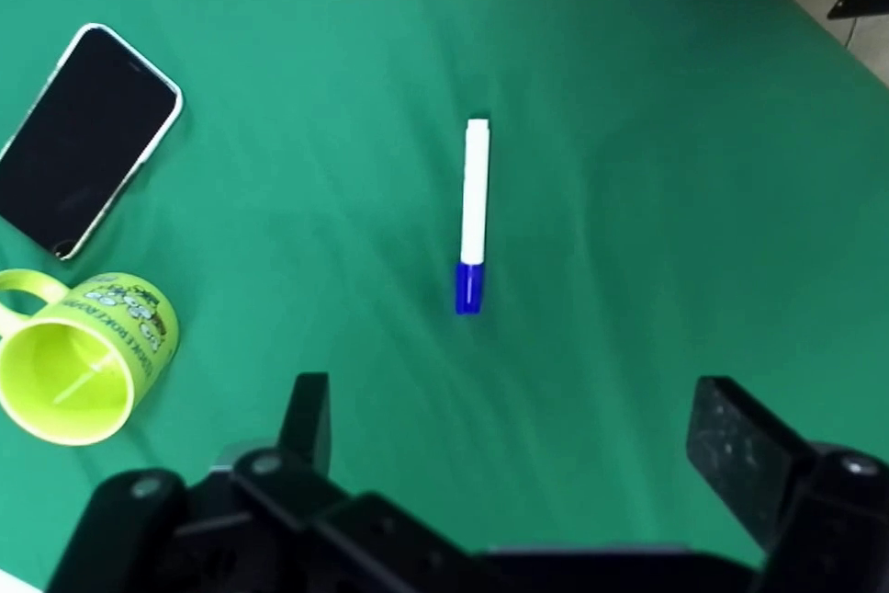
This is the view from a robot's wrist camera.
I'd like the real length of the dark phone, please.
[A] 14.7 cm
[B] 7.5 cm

[A] 14.7 cm

